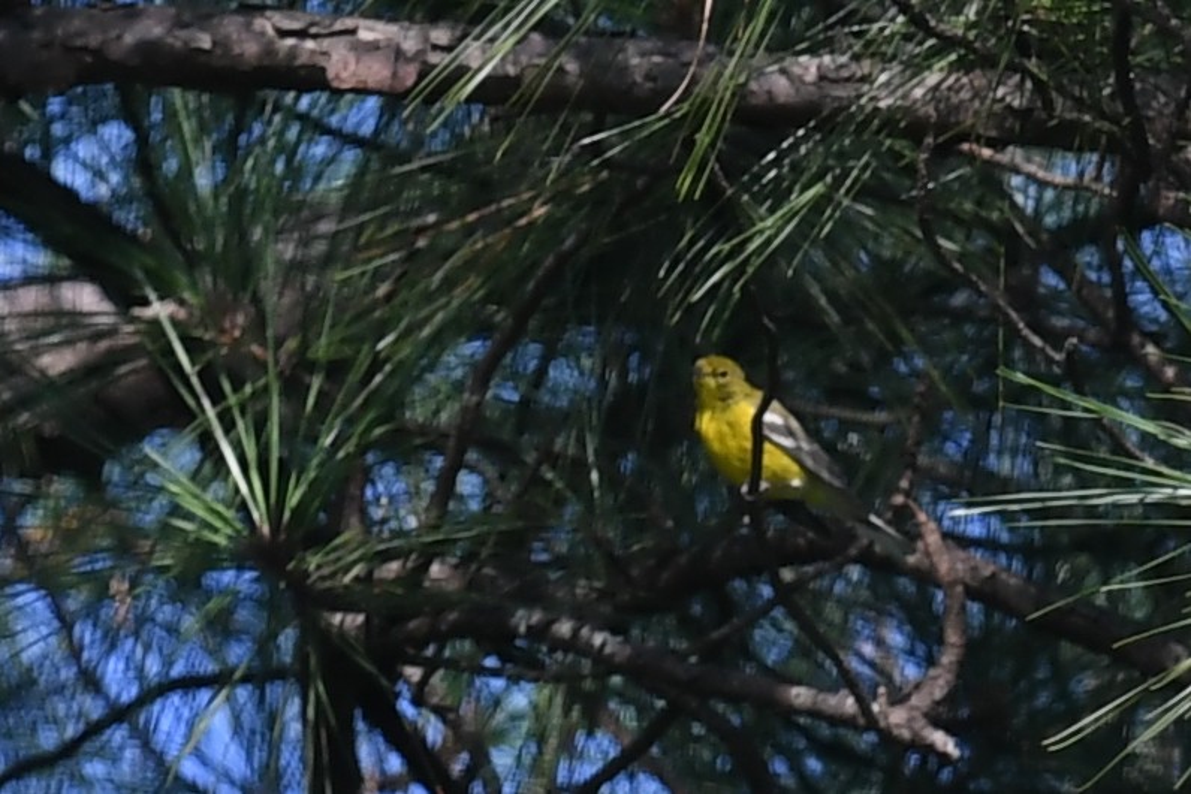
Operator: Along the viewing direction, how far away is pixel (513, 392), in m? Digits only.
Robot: 1.51
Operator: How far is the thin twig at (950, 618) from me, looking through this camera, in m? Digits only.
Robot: 1.27
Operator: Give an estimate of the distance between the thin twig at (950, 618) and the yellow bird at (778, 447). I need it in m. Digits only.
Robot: 0.28
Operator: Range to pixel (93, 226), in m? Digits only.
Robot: 1.39
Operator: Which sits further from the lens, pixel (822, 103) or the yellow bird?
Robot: yellow bird
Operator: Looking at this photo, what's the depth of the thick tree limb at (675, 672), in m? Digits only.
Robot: 1.34
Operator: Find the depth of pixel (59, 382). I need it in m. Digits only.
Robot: 1.37
